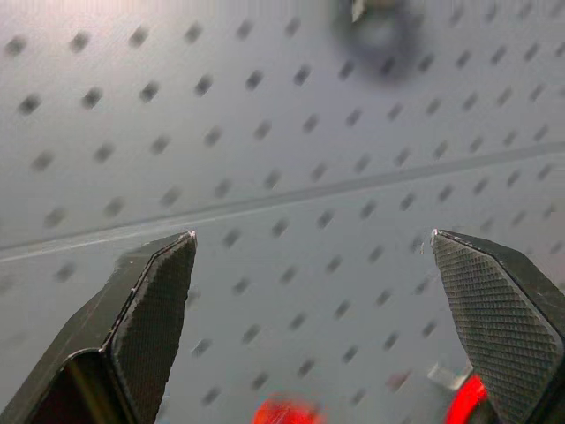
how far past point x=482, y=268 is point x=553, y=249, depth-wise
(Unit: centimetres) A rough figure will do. 15 cm
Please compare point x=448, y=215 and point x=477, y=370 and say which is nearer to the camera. point x=477, y=370
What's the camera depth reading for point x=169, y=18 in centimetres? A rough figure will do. 18 cm
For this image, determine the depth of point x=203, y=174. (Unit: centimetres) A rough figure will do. 18 cm
